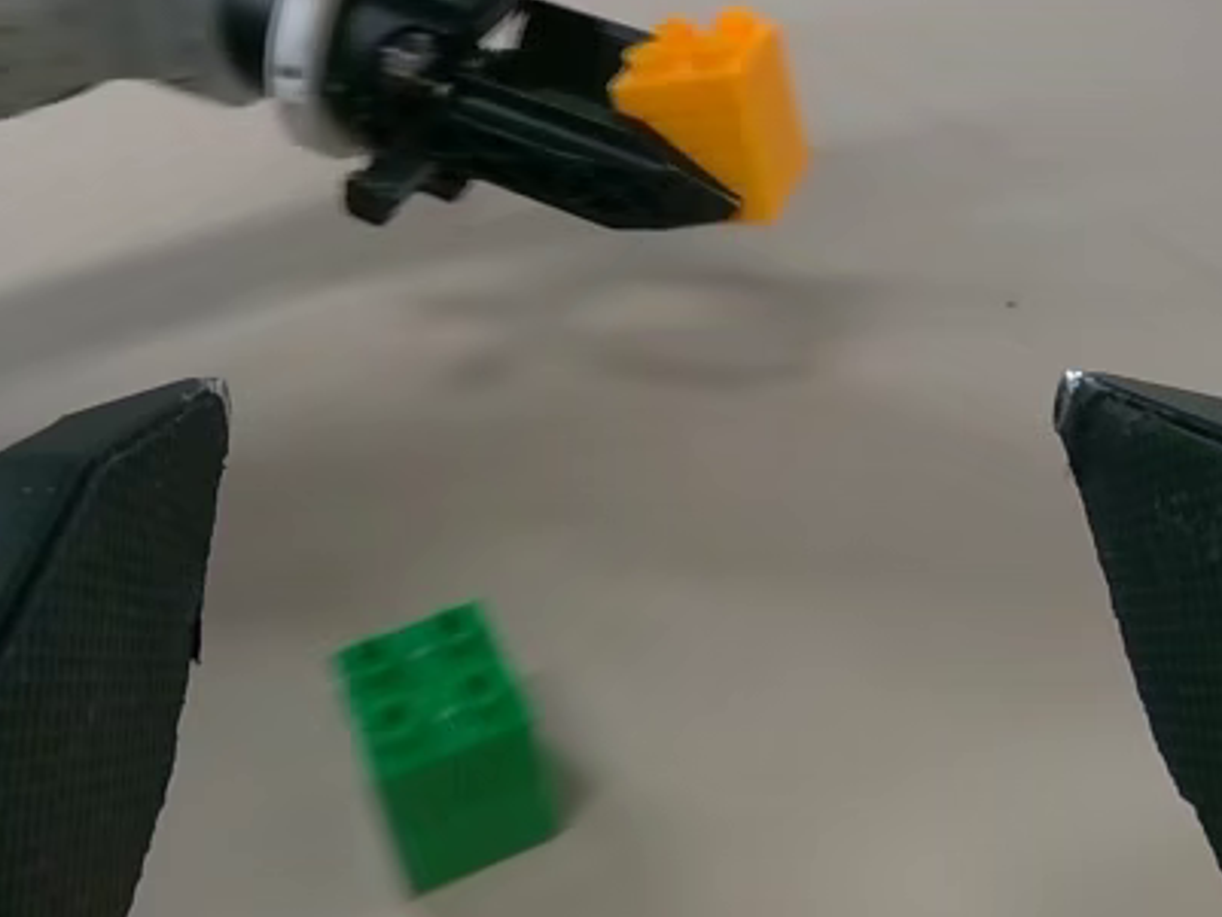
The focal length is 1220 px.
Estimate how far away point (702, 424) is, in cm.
31.3
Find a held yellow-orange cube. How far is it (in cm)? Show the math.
Location: (711, 111)
Edges: (655, 29), (805, 167)
Size in the image = sqrt((805 - 655)**2 + (167 - 29)**2) = 204 px
True size ~ 4.7 cm
Depth = focal length * true size / size in the image = 1220 * 4.7 / 204 = 28.1 cm
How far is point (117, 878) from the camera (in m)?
0.075
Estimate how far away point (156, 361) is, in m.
0.373
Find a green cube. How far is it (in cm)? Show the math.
Location: (449, 744)
Edges: (406, 626), (493, 860)
Size in the image = sqrt((493 - 406)**2 + (860 - 626)**2) = 250 px
True size ~ 4.4 cm
Depth = focal length * true size / size in the image = 1220 * 4.4 / 250 = 21.5 cm
